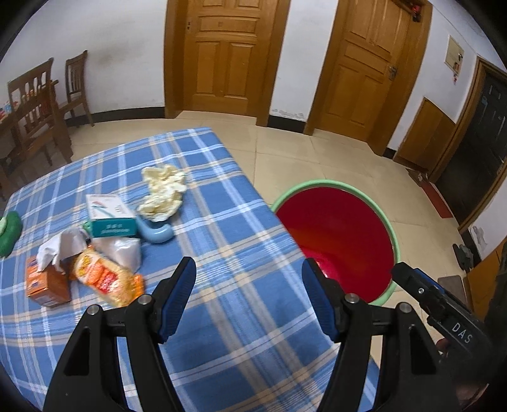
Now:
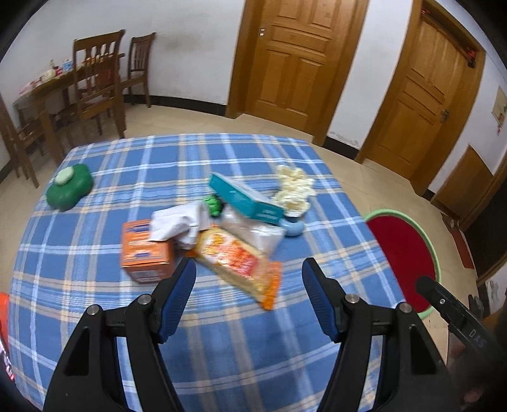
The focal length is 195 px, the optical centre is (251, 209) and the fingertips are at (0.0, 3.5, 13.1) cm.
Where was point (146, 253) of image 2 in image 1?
[36, 282]
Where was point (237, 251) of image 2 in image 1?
[100, 269]
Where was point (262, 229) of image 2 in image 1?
[116, 244]
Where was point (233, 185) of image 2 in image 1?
[90, 205]
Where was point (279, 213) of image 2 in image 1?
[128, 224]
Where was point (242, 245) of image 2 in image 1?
[104, 263]
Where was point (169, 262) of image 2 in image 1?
[48, 287]
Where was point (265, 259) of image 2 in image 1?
[125, 273]
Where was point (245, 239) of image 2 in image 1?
[109, 255]
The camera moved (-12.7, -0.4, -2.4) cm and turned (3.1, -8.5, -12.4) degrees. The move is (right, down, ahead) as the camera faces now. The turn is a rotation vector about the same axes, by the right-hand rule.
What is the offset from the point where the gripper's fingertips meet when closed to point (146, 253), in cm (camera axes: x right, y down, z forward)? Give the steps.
In image 1: (36, 282)
Lens distortion: too large to triangulate
Depth ≈ 14.5 cm
Right of the camera ≈ -8.8 cm
Down from the camera ≈ 3.7 cm
Offset = (right, down, depth) - fingertips = (-8.8, 3.7, 14.5) - (0.0, 3.5, 13.1) = (-8.8, 0.2, 1.4) cm
Would closing now pinch that exact spot? no
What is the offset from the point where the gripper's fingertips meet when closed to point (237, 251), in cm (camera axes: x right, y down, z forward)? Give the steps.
In image 1: (100, 269)
Lens distortion: too large to triangulate
Depth ≈ 18.9 cm
Right of the camera = (x - centre x) · depth / focal length = (237 - 251) · 18.9 / 195 = -1.4 cm
Down from the camera = (y - centre y) · depth / focal length = (251 - 209) · 18.9 / 195 = 4.1 cm
Offset = (right, down, depth) - fingertips = (-1.4, 4.1, 18.9) - (0.0, 3.5, 13.1) = (-1.4, 0.6, 5.8) cm
Would closing now pinch that exact spot? no
